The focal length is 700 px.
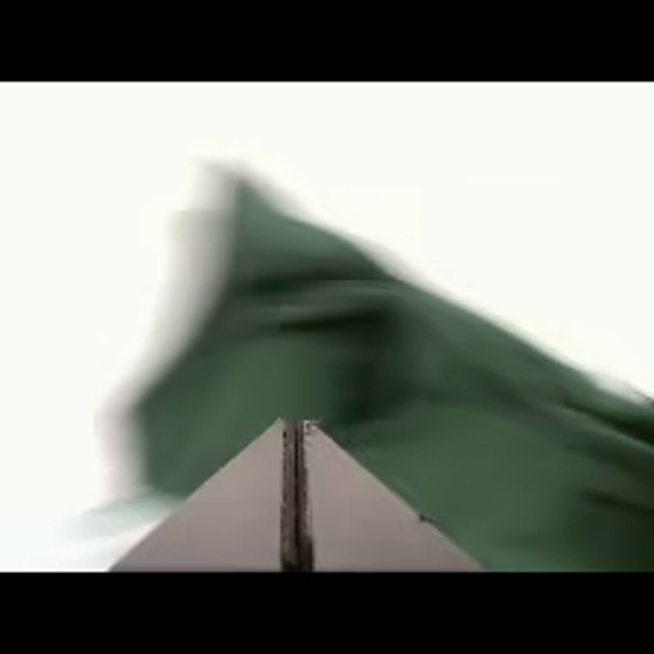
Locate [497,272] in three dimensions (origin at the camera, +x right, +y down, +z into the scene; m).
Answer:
(0.115, -0.039, 0.419)

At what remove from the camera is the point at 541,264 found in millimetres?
435

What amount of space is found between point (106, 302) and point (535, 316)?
0.858ft

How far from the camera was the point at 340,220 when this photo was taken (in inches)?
14.42

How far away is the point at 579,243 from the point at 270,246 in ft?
0.718

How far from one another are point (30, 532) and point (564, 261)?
344mm

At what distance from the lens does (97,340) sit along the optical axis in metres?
0.315

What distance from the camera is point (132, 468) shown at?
0.328m

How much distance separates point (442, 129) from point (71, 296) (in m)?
0.221

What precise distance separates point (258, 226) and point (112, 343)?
0.090 metres

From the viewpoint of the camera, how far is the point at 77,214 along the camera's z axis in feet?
0.996

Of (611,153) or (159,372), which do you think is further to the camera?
(611,153)

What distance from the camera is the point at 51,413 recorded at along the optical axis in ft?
1.013

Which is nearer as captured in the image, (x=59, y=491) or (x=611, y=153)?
(x=59, y=491)

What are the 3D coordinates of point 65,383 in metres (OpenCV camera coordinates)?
(-0.106, 0.020, 0.310)

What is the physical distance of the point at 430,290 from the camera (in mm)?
394

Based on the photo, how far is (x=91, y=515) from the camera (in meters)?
0.321

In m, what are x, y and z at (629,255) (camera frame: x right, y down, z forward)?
(0.218, -0.056, 0.471)

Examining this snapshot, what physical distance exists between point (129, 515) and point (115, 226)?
0.134m

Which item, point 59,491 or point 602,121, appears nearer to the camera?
point 59,491

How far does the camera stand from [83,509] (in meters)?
0.320
